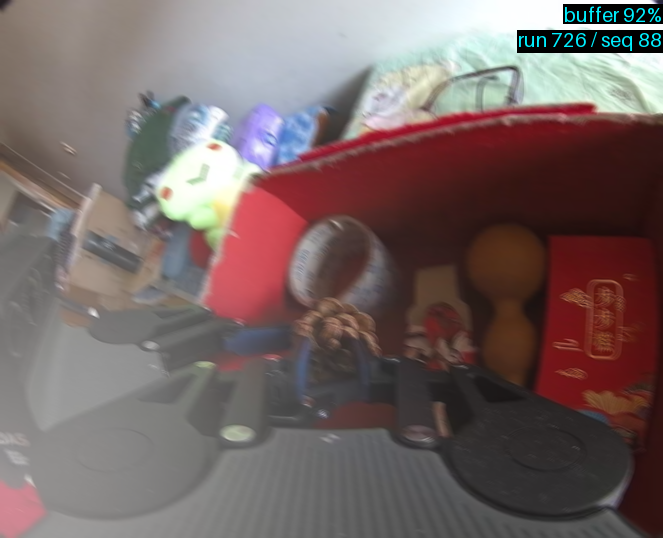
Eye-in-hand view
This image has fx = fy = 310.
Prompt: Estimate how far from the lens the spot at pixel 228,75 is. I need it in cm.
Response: 56.5cm

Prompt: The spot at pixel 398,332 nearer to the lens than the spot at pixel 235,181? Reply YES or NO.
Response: YES

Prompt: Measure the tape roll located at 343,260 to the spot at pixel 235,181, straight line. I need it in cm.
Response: 22.2cm

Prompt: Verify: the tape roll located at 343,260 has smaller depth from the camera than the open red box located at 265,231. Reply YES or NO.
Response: NO

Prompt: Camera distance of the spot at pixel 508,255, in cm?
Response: 16.6cm

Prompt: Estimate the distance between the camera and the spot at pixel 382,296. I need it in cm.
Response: 23.2cm

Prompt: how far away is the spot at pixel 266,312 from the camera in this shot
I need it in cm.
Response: 24.2cm

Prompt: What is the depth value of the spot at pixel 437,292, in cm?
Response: 19.7cm

